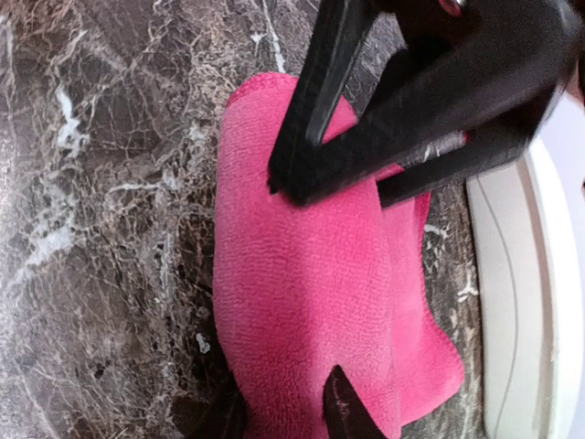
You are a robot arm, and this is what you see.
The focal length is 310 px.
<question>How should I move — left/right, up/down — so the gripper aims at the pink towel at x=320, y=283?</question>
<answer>right by 0.9 centimeters; up by 3.9 centimeters</answer>
